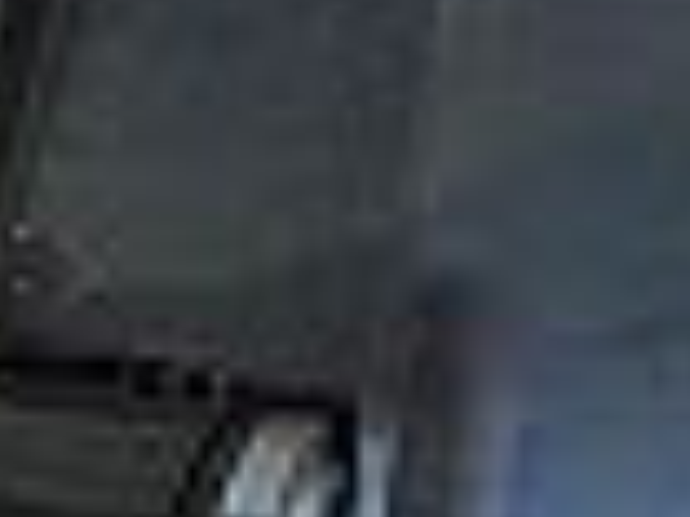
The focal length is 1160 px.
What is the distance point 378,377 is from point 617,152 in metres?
0.117

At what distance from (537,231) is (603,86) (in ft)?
0.187

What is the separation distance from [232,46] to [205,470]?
0.712ft

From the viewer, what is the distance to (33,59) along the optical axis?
50.6 cm

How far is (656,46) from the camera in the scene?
1.385ft

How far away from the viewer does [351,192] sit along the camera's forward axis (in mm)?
467

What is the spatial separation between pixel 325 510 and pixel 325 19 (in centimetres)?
22.2

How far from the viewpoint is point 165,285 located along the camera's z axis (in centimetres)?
47.3

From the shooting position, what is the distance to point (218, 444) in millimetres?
359

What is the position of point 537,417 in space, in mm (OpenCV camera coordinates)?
(66, 55, 405)

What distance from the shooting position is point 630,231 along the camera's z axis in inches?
16.20

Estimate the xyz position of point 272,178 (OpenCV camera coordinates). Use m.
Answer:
(-0.031, -0.032, 0.477)

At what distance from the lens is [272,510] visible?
34.1 centimetres

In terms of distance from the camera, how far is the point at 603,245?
41.3cm

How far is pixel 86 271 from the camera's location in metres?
0.482

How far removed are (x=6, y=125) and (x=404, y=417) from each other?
219 mm

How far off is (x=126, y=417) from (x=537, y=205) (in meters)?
0.163

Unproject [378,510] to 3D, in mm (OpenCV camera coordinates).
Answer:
(10, 82, 375)
